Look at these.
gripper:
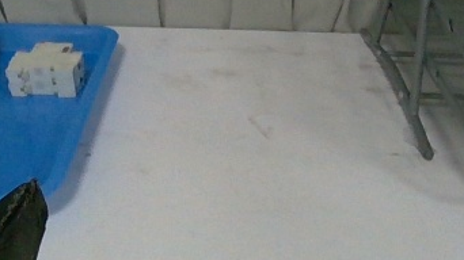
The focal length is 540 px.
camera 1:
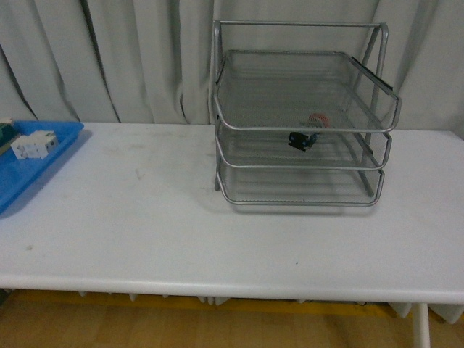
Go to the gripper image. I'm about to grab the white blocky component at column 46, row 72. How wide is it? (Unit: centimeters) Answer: It's about 8.4 cm across.
